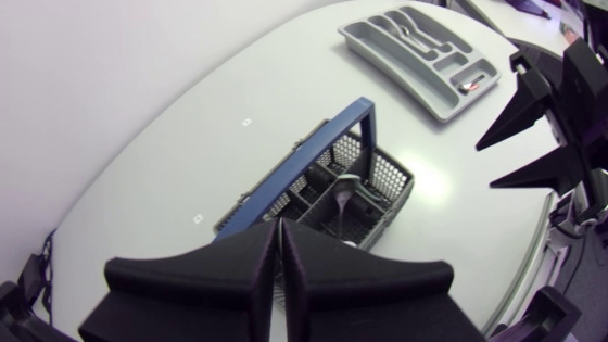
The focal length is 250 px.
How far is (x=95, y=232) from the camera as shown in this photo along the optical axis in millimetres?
464

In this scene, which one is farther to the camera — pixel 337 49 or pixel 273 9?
pixel 273 9

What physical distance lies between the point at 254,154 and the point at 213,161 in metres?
0.094

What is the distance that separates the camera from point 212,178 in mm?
474

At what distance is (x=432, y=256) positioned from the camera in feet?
1.093

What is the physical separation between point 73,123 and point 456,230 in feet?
2.914

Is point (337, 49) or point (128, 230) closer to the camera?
point (128, 230)

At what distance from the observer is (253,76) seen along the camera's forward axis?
60.3 centimetres

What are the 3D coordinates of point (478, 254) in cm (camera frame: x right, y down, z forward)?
(28.9, 13.9, 31.4)

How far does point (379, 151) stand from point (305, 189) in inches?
5.80

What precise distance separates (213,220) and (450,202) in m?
0.423

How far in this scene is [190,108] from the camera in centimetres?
59.5

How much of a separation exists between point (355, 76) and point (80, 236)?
86.1cm

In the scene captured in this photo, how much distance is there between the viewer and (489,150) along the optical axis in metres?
0.389

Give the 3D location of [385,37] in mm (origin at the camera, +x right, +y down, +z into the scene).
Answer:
(211, -325, 522)

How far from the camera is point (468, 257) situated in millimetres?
316

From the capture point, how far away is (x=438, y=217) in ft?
1.179

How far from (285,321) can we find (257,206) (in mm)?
248

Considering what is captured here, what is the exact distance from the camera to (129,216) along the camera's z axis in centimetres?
46.8

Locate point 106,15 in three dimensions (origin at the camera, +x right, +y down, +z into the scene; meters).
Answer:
(-0.450, -0.363, 0.347)

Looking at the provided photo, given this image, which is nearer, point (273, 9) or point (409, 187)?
point (409, 187)

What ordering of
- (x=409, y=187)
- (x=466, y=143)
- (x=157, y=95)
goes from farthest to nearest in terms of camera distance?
(x=157, y=95) > (x=466, y=143) > (x=409, y=187)

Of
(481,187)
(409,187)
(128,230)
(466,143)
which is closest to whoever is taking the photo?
(409,187)
